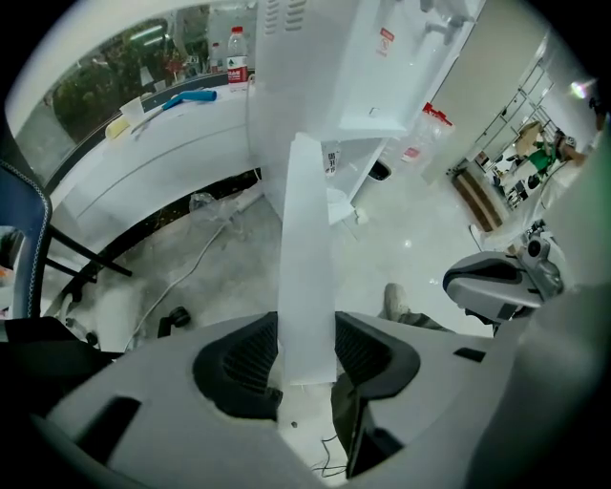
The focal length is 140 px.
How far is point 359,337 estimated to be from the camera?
76 mm

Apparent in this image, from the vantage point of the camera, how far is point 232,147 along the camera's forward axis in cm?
41.9

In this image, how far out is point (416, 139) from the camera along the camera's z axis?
57.6 centimetres

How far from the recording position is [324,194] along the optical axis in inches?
5.70

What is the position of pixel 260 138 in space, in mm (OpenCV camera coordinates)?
(-135, -310, 362)

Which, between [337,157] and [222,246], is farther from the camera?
[222,246]

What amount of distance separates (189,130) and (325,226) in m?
0.500

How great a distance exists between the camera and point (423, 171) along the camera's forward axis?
3.107 feet

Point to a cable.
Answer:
(193, 268)

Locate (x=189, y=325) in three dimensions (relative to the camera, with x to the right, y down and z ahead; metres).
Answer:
(-0.391, 0.279, 0.367)

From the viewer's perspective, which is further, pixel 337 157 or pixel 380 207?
pixel 380 207

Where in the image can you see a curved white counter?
(163, 144)

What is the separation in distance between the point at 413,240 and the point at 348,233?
15.94 inches

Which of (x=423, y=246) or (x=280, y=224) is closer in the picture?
(x=280, y=224)

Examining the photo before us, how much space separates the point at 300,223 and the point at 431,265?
2.876 feet

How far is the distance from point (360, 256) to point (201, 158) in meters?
0.699

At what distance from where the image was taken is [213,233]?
501mm

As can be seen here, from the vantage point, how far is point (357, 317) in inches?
3.75

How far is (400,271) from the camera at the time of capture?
1.913 feet
